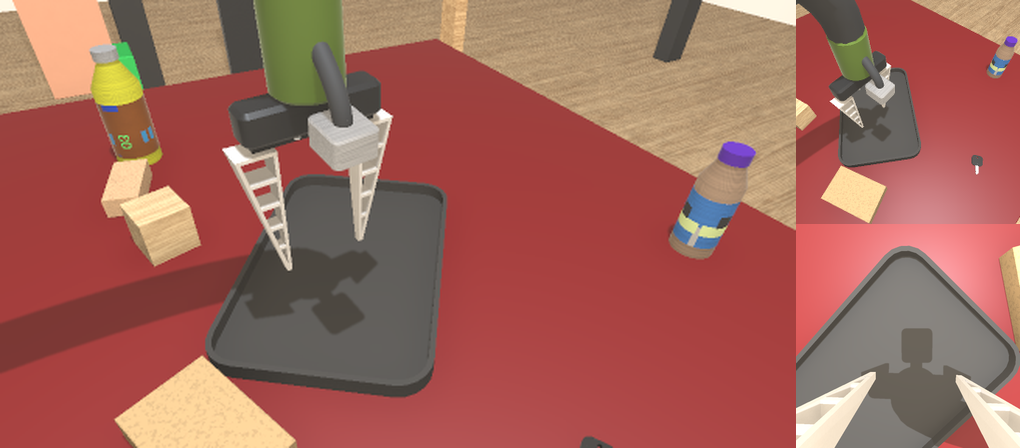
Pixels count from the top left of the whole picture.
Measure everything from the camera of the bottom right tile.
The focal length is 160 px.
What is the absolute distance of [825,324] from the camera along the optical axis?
0.618 feet

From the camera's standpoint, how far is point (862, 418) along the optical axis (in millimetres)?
214

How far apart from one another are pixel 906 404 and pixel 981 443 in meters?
0.116

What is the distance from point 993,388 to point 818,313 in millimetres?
237

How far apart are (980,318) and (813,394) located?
237 millimetres

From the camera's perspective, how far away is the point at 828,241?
195mm

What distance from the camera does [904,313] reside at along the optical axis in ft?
0.637

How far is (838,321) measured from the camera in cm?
20.0

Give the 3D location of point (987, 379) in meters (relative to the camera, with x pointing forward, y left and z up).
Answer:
(0.195, -0.103, -0.055)

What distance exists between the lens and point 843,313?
193 millimetres

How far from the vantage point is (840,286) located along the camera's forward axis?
0.200 m

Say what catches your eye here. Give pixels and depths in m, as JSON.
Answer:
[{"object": "tray", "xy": [905, 354], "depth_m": 0.200}]

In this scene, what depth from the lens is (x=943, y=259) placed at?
7.34 inches

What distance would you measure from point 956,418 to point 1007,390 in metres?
0.076

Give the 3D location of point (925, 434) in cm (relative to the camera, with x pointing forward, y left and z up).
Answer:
(21.0, -2.3, -13.3)
